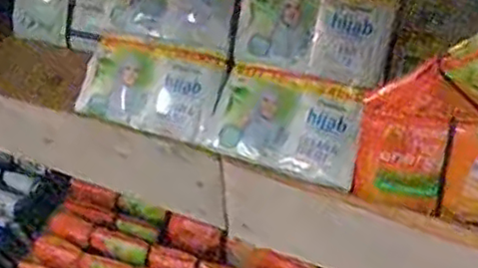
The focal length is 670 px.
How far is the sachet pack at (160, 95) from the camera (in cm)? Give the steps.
Edge pixels: (87, 67), (217, 102)
Physical size ≈ 8.4 cm
Size in pixels = √((217 − 87)² + (102 − 67)²) = 135 px
Depth = focal length × physical size / size in pixels = 670 × 8.4 / 135 = 41.7 cm
